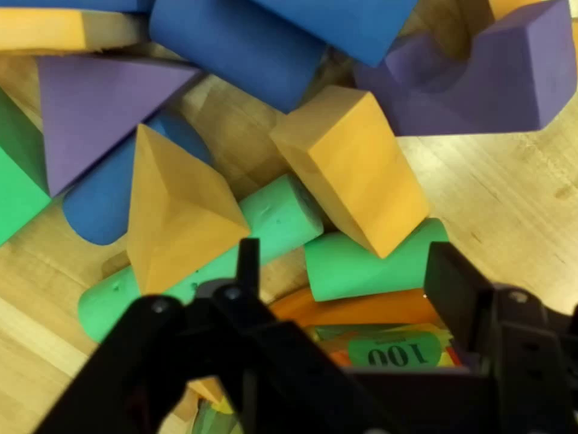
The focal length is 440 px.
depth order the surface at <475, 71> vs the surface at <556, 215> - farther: surface at <556, 215>
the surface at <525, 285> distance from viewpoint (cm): 27
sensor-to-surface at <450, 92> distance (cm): 17
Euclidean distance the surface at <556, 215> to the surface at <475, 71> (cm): 13
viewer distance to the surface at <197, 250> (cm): 20
